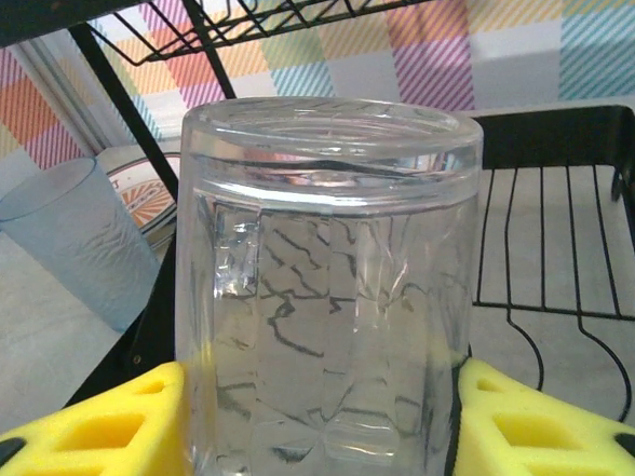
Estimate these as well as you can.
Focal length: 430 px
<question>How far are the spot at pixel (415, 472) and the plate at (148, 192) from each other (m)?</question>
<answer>About 0.516 m, straight-line.</answer>
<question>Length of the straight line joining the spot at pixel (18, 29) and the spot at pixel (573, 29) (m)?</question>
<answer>Somewhere around 0.470 m.</answer>
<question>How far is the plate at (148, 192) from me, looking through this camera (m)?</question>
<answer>Approximately 0.531 m.</answer>
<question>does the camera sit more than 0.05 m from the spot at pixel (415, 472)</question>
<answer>yes</answer>
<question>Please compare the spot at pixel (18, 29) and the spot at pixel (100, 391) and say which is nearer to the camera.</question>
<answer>The spot at pixel (18, 29) is nearer.</answer>
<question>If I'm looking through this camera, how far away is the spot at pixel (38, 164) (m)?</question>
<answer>I'd say 0.735 m.</answer>
